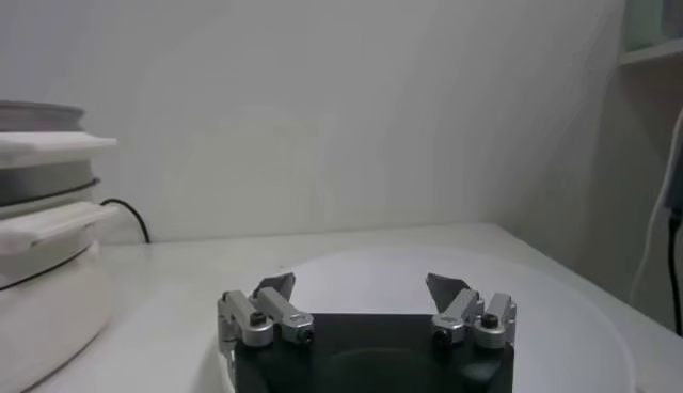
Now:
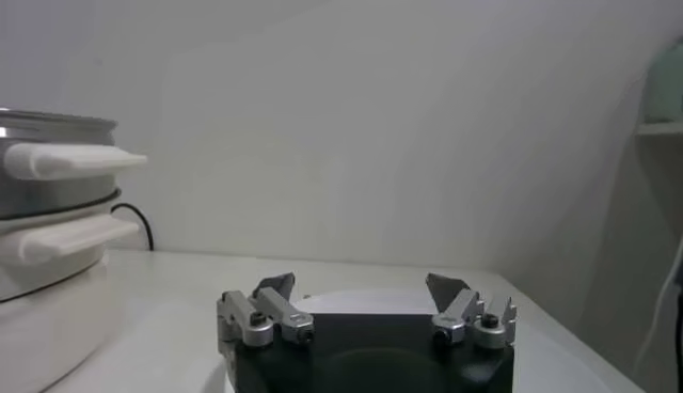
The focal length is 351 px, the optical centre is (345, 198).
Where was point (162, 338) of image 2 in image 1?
[163, 318]
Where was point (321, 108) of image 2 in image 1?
[296, 78]
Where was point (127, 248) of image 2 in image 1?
[124, 243]
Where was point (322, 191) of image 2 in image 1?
[309, 163]
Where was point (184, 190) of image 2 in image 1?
[171, 179]
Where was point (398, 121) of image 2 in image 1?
[376, 81]
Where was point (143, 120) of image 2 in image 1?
[119, 113]
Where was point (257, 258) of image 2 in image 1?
[253, 238]
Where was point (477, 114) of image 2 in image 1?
[455, 65]
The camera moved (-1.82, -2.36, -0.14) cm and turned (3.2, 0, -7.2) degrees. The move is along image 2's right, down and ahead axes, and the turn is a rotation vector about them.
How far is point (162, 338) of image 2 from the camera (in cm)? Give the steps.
Same point in image 1: (163, 318)
Lens distortion: small
With the camera's turn undone = (163, 318) rotated by (-3.2, 0, 7.2) degrees = (144, 316)
Shift in y = 316 - 338 = -22 px
Pixels from centre = 316 - 198 = 118 px
Depth = (focal length * move down - pixels from centre * move ahead) / shift = (351 * (-2.36) - 118 * (-0.14)) / (-22) = (-828.36 - (-16.52)) / (-22) = -811.84 / (-22) = 36.9 cm
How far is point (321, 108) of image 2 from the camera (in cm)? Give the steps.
Same point in image 1: (296, 78)
Lens distortion: small
With the camera's turn undone = (296, 78) rotated by (-3.2, 0, 7.2) degrees = (311, 94)
Shift in y = 94 - 108 = -14 px
Pixels from centre = 94 - 198 = -104 px
Depth = (focal length * move down - pixels from centre * move ahead) / shift = (351 * (-2.36) - (-104) * (-0.14)) / (-14) = (-828.36 - 14.56) / (-14) = -842.92 / (-14) = 60.2 cm
